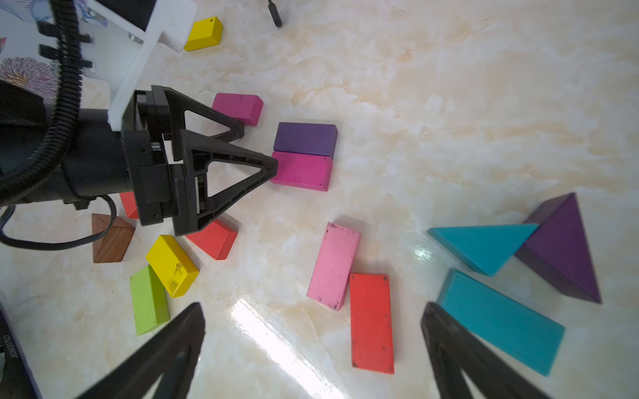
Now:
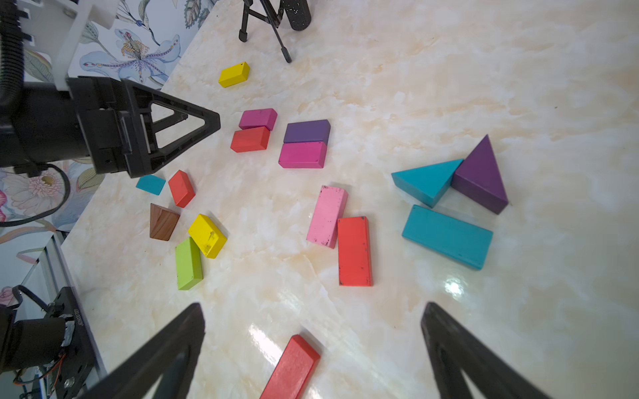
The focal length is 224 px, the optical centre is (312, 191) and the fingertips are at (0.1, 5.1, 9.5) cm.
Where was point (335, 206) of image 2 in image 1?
[347, 256]
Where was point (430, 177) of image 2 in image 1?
[489, 245]
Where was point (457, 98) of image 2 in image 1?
[516, 117]
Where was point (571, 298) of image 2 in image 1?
out of view
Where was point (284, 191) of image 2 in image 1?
[275, 215]
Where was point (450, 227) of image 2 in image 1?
[505, 312]
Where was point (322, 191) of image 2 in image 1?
[328, 230]
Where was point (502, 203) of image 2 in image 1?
[587, 297]
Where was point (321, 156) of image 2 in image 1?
[327, 178]
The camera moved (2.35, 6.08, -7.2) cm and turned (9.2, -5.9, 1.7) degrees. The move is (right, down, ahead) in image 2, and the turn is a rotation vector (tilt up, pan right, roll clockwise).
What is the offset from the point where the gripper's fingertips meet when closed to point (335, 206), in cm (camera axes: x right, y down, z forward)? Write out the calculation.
In image 1: (347, 256)
Lens distortion: small
Without the rotation = (347, 256) rotated by (-9.2, 5.9, -1.7) degrees = (377, 298)
Parallax in y = 298 - 206 = 92 px
Pixels from centre = 298 - 191 = 107 px
Depth = (focal length * move down - pixels from centre * move ahead) / parallax = (224 * 6.08 - 107 * (-7.2)) / 92 = (1361.92 - (-770.4)) / 92 = 2132.32 / 92 = 23.2 cm
Right of the camera = (x - centre x) * depth / focal length = (335 - 312) * 23.2 / 224 = 2.4 cm
Down from the camera = (y - centre y) * depth / focal length = (206 - 191) * 23.2 / 224 = 1.6 cm
From the fingertips = (right, down, depth) - fingertips = (2.4, 1.6, 23.2) - (0.1, 5.1, 9.5) = (2.3, -3.5, 13.7) cm
Between the fingers? no
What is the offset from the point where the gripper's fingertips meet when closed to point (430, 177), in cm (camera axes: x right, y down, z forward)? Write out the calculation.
In image 1: (489, 245)
Lens distortion: small
Without the rotation = (489, 245) rotated by (-9.2, 5.9, -1.7) degrees = (544, 286)
Parallax in x = 544 - 430 = 114 px
Pixels from centre = 544 - 312 = 232 px
Depth = (focal length * move right - pixels from centre * move ahead) / parallax = (224 * 2.35 - 232 * (-7.2)) / 114 = (526.4 - (-1670.4)) / 114 = 2196.8 / 114 = 19.3 cm
Right of the camera = (x - centre x) * depth / focal length = (430 - 312) * 19.3 / 224 = 10.2 cm
Down from the camera = (y - centre y) * depth / focal length = (177 - 191) * 19.3 / 224 = -1.2 cm
From the fingertips = (right, down, depth) - fingertips = (10.2, -1.2, 19.3) - (0.1, 5.1, 9.5) = (10.1, -6.3, 9.8) cm
Between the fingers? no
